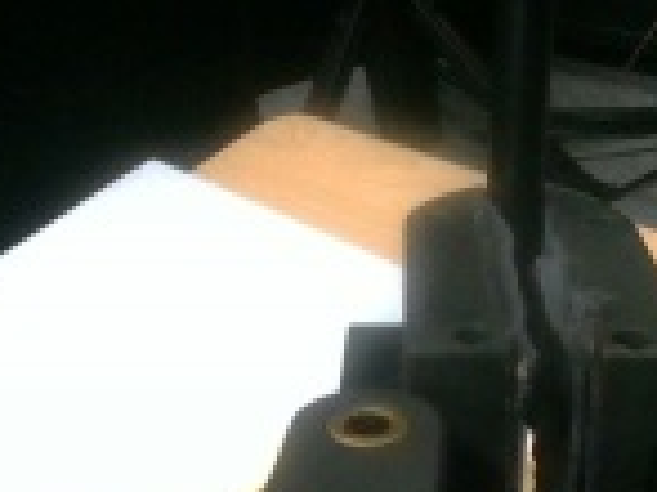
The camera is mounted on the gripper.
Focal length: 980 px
> Which lies at the greater depth: the rod at [520, 51] or pixel [627, 73]?
pixel [627, 73]
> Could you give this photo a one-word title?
Workspace
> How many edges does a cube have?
Twelve edges
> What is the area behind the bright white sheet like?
It is a dark space with a light wood-coloured board with rounded corners and some dim dark supports.
> Now find how far pixel [96, 257] is from the rod at [520, 51]. I need it in m.
0.419
> Which is farther away in this picture, pixel [96, 257] or pixel [569, 351]?
pixel [96, 257]
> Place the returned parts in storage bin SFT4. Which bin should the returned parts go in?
Bin SFT4
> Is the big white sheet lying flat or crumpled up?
Lying flat
> Of the two, pixel [382, 42] and pixel [15, 136], which is closest to the camera?
pixel [15, 136]
